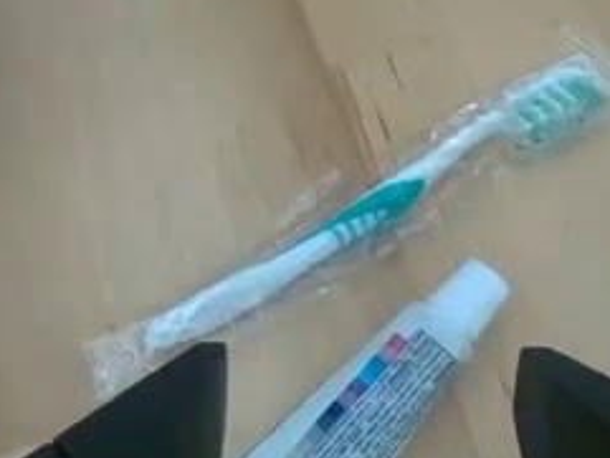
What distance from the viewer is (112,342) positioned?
239 millimetres

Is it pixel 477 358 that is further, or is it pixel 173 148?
pixel 173 148

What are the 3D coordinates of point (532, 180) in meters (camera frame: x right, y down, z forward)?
(0.071, -0.015, 0.257)

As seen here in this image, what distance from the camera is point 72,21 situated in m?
0.287

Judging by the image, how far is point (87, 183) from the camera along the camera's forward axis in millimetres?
260

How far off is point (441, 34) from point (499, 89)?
2.9 centimetres

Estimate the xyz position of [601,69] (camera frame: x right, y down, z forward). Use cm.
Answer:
(9.9, -5.3, 27.3)

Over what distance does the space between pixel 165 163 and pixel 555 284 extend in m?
0.126

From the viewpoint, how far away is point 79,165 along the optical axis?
263 millimetres

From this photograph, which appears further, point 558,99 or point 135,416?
point 558,99

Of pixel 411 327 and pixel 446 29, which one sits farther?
pixel 446 29

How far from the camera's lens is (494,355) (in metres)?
0.235

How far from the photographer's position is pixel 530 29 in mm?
281

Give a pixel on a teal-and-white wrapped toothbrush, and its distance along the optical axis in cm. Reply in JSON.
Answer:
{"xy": [355, 231], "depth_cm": 24.5}

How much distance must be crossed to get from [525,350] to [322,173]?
0.529 feet

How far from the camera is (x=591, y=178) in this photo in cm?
25.7

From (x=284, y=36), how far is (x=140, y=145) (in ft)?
0.204

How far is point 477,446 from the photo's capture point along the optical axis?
224 millimetres
